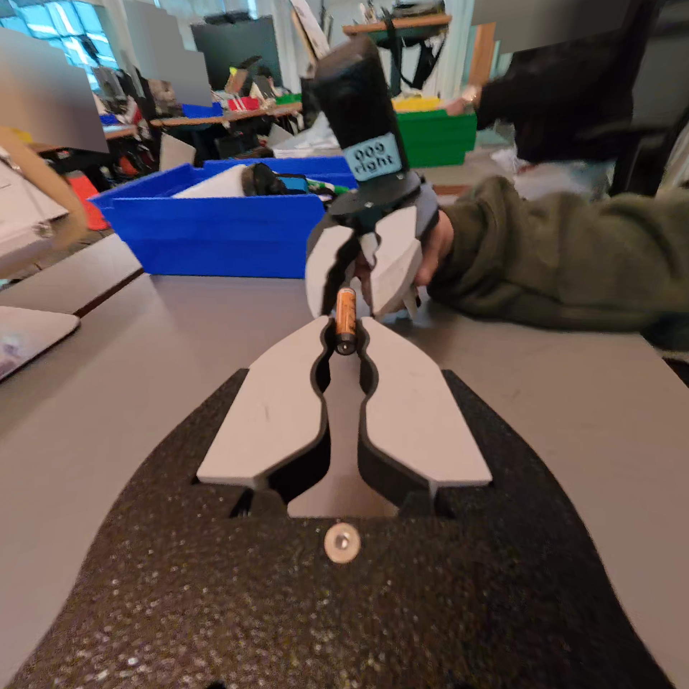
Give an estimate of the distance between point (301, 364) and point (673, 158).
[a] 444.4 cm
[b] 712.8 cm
[a] 444.4 cm
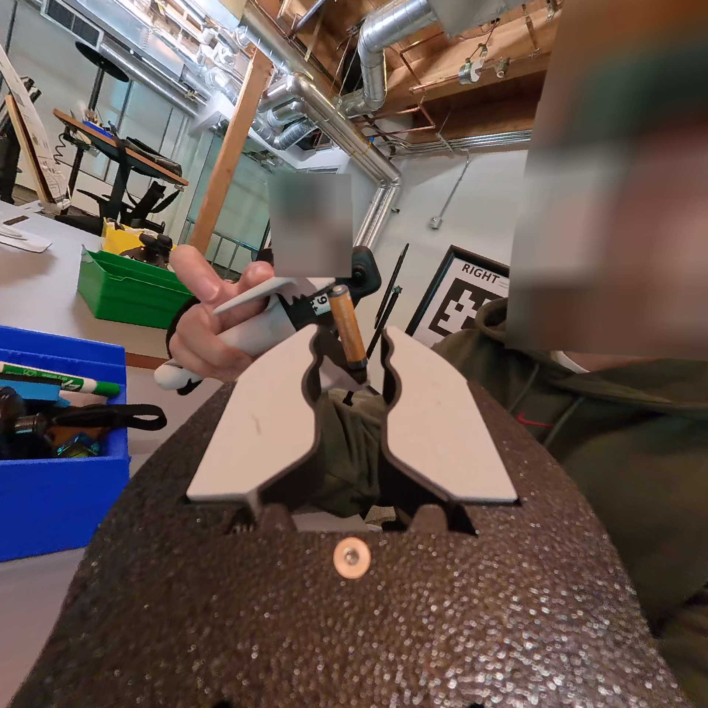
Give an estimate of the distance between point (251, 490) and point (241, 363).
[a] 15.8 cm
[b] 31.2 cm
[a] 15.8 cm
